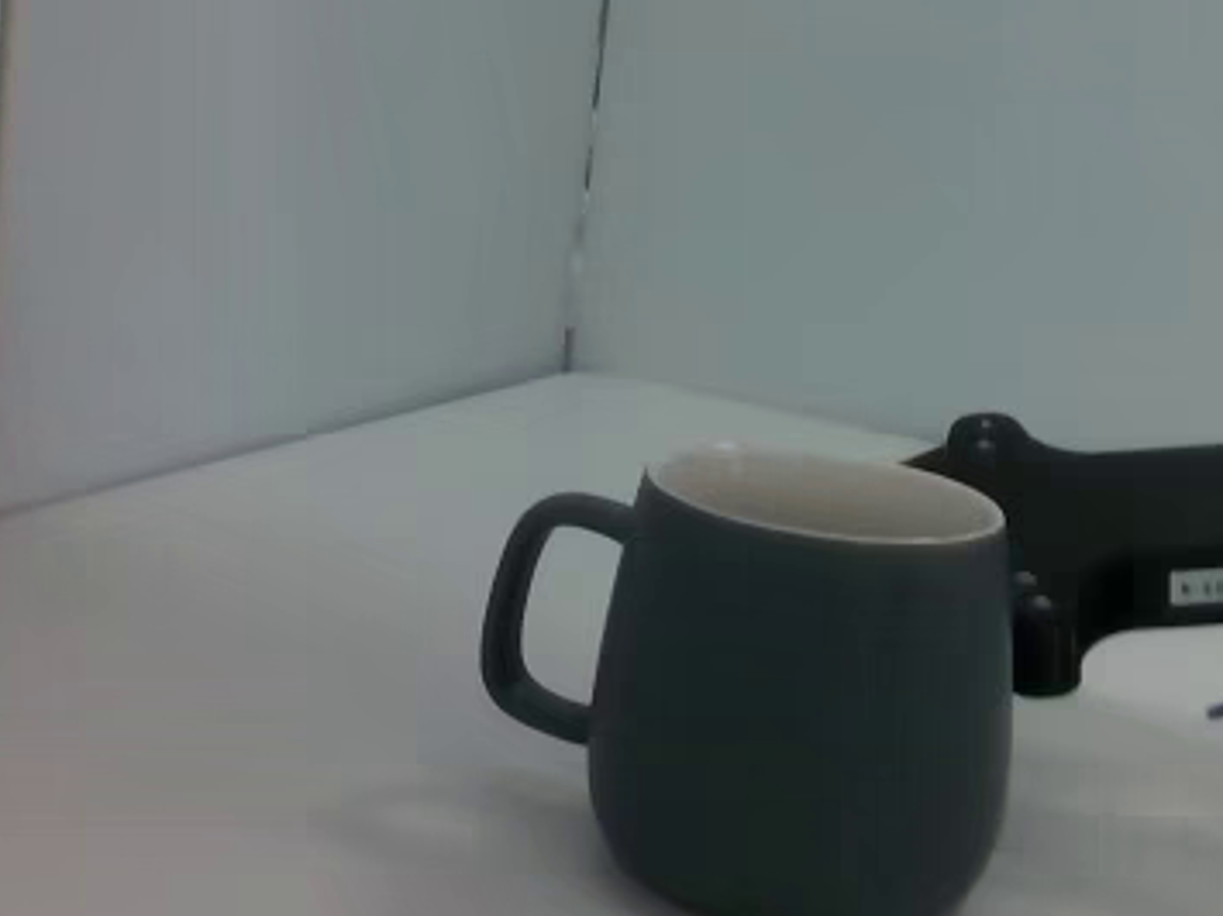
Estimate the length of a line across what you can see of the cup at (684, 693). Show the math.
Real span ≈ 12.4 cm
Edges: (490, 693), (1007, 693)
Apparent span = 1007 − 490 = 517 px
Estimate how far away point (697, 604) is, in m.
0.449
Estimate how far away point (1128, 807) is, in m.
0.532
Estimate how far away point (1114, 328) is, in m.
0.884
